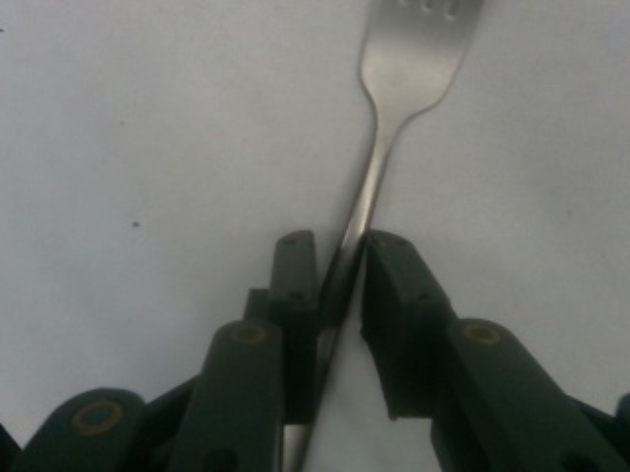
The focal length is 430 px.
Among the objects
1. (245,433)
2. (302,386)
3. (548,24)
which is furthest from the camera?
(548,24)

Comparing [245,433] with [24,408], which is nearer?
[245,433]

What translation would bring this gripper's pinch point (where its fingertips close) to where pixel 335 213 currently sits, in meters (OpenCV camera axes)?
(0.000, -0.012, -0.002)

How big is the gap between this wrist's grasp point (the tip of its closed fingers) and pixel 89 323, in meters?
0.068

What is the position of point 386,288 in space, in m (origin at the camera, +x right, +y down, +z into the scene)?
(0.013, 0.009, 0.078)

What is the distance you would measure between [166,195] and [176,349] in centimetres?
4.1

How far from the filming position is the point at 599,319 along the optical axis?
0.371 feet

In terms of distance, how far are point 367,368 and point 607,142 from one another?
8.4 centimetres

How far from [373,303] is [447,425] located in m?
0.027

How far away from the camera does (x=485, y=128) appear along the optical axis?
109 mm

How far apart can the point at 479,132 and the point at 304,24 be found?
0.169ft

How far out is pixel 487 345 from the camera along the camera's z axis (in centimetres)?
6.5

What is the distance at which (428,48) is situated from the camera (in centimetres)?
10.6

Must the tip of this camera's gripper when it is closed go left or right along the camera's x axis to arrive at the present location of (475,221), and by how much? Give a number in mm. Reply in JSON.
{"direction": "right", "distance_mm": 36}

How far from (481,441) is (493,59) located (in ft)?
0.298

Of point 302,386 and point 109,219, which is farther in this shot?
point 109,219

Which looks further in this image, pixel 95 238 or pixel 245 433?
pixel 95 238

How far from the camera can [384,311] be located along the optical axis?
0.259 ft

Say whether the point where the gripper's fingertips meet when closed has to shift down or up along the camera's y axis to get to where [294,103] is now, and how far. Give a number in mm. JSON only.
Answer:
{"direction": "up", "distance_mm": 40}

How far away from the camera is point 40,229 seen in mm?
111

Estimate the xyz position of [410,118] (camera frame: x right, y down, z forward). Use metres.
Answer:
(0.024, -0.029, 0.108)

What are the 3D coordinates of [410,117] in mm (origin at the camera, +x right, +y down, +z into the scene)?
(24, -30, 108)

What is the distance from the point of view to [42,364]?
11.4 cm

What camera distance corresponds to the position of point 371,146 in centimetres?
10.9

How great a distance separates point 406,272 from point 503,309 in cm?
4.9

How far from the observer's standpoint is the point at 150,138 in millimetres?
109

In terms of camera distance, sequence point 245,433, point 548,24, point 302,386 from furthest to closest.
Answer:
point 548,24 > point 302,386 > point 245,433
